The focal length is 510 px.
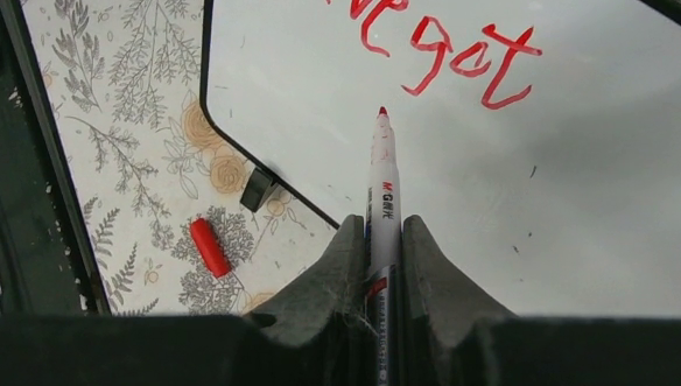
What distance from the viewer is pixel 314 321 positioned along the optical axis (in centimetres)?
7.5

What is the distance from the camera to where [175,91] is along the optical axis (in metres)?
0.378

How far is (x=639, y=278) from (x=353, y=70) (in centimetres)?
16.0

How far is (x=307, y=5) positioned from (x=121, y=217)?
0.231 metres

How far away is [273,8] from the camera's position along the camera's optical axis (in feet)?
0.819

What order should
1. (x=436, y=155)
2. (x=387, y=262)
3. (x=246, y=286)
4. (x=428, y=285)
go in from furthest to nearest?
(x=246, y=286) > (x=436, y=155) > (x=387, y=262) > (x=428, y=285)

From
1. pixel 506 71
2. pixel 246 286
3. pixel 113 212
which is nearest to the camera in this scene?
pixel 506 71

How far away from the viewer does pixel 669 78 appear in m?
0.158

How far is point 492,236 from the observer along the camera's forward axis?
247 mm

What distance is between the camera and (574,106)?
184mm

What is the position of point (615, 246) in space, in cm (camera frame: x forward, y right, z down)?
(20.8, 11.9, 2.3)

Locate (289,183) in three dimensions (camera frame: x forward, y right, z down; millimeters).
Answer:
(324, -31, -6)

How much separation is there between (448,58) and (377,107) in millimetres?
49

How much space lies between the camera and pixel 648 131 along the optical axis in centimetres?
17.2

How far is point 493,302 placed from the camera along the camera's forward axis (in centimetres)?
8.2

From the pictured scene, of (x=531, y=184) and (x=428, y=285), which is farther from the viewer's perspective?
(x=531, y=184)

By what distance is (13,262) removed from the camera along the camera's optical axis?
1.305 ft

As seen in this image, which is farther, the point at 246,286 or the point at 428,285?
the point at 246,286

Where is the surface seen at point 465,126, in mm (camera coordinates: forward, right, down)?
(219, 56, -30)

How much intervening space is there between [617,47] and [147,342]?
179mm

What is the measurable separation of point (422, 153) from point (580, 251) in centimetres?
8.5

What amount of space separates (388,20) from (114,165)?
0.260 metres

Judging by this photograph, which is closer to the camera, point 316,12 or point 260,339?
point 260,339
